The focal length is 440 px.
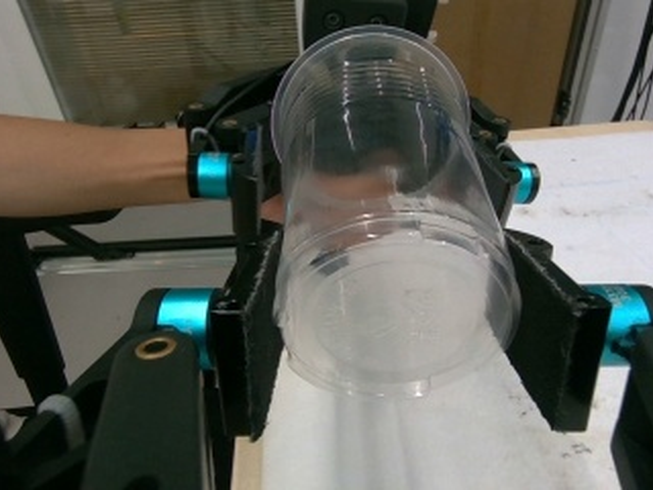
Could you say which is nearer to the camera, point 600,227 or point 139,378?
point 139,378

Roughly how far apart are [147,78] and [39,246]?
97.3 cm

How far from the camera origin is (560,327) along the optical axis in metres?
0.08

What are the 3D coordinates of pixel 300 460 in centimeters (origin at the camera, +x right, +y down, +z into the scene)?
(-1.3, 11.1, 22.7)

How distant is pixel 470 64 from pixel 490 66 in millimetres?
87

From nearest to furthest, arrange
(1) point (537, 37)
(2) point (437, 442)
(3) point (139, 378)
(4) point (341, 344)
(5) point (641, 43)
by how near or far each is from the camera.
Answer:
(3) point (139, 378) → (4) point (341, 344) → (2) point (437, 442) → (5) point (641, 43) → (1) point (537, 37)

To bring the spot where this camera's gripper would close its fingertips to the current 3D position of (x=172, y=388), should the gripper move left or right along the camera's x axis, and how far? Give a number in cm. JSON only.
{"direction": "left", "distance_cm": 3.4}

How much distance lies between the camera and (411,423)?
0.24 metres

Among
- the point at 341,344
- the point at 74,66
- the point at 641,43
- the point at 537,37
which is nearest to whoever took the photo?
the point at 341,344

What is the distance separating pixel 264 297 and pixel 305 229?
0.02 meters

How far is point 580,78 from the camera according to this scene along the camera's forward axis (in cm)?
180.9

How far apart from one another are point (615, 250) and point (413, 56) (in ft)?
1.01

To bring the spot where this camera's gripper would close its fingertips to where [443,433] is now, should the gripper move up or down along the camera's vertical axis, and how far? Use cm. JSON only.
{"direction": "down", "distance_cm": 9.2}

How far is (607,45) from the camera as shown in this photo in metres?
1.70

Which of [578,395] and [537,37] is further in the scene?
[537,37]

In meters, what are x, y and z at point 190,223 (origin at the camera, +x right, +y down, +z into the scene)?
(-0.489, -0.077, 1.620)

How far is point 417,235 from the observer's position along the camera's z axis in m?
0.08

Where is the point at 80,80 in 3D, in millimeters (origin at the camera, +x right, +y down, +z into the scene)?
(-1079, -722, 1972)

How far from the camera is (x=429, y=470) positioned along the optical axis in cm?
21.7

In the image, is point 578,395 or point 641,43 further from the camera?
point 641,43

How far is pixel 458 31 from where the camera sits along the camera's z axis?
1.72 m

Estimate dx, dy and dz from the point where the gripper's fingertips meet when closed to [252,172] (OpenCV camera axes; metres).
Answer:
(-0.035, -0.030, 0.022)

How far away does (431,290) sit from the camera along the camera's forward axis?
85mm

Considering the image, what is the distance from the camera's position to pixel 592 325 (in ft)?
0.24

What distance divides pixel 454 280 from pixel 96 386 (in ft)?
0.21

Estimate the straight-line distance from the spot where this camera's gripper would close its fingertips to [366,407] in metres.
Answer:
0.16

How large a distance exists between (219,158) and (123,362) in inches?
4.54
